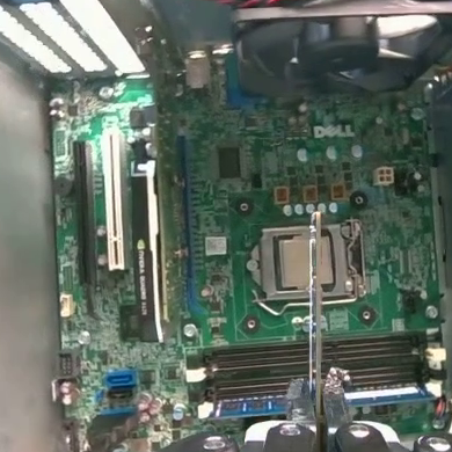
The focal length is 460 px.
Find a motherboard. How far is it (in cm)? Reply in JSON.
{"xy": [191, 183], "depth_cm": 29.7}
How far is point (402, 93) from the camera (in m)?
0.309
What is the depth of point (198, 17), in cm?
22.8
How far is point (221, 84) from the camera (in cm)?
30.0
